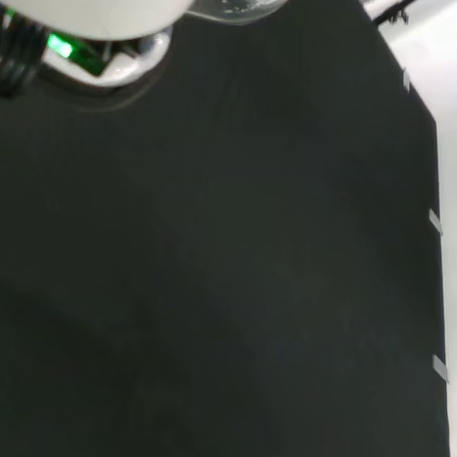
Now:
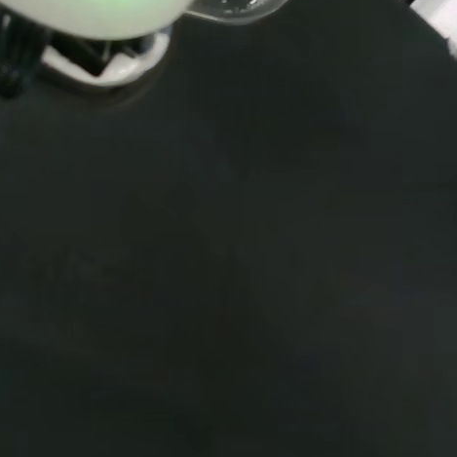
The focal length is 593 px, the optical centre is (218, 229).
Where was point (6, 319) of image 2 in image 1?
out of view
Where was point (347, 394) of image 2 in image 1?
[258, 369]
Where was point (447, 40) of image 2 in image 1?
[403, 71]
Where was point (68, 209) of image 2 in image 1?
[48, 145]
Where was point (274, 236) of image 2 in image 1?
[224, 214]
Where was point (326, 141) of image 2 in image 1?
[284, 137]
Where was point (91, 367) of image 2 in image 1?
[45, 299]
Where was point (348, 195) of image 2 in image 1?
[293, 191]
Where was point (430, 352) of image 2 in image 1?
[332, 346]
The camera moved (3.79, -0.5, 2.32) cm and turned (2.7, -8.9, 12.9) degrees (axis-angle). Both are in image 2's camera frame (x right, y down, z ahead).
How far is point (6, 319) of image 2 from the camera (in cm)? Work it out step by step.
In image 1: out of view, so can't triangulate
Estimated depth ≈ 32.0 cm
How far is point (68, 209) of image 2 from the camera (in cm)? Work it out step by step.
In image 1: (48, 145)
Lens distortion: small
With the camera's turn undone = (48, 145) rotated by (-2.7, 8.9, -12.9) degrees = (133, 204)
Parallax in x = 133 - 68 = 65 px
Pixels from centre = 133 - 218 = -85 px
Depth = (focal length · move right - pixels from centre · move ahead) / parallax = (593 · 3.79 - (-85) · 2.32) / 65 = (2247.47 - (-197.2)) / 65 = 2444.67 / 65 = 37.6 cm
